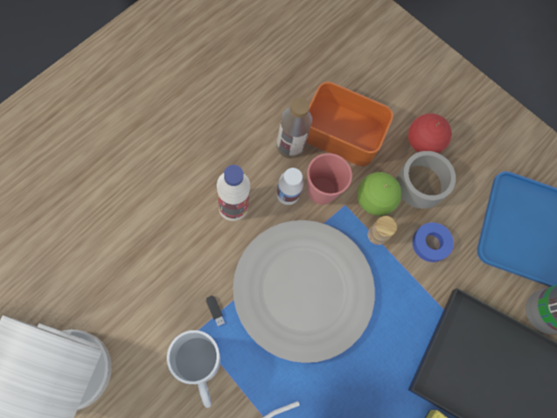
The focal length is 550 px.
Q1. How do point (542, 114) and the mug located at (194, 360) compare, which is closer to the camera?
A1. the mug located at (194, 360)

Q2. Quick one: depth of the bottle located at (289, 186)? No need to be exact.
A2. 0.91 m

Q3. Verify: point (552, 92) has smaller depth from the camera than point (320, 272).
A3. no

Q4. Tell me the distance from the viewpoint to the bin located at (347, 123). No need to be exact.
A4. 1.04 m

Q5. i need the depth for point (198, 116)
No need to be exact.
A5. 1.02 m

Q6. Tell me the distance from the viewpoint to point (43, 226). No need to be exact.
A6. 0.93 m

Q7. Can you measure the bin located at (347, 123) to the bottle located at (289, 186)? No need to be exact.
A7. 0.21 m

